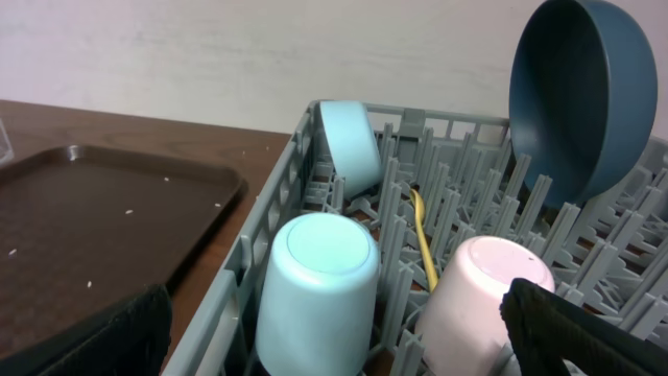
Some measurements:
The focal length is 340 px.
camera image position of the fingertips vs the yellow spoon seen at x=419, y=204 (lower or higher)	Lower.
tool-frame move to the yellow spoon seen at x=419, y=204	Right by 9.9 centimeters, down by 10.8 centimeters, forward by 27.3 centimeters.
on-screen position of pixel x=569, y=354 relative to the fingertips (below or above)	Below.
